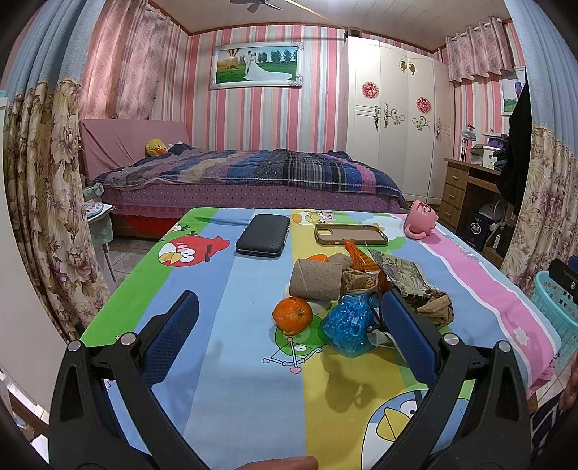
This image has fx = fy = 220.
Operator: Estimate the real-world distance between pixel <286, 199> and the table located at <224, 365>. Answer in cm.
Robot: about 106.7 cm
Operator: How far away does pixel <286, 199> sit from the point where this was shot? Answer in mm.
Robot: about 1201 mm
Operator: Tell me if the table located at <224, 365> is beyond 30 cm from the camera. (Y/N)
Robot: N
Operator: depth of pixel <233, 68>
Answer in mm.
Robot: about 2559 mm
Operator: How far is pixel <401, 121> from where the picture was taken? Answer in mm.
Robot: about 2250 mm
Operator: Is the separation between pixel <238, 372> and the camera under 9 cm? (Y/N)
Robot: N
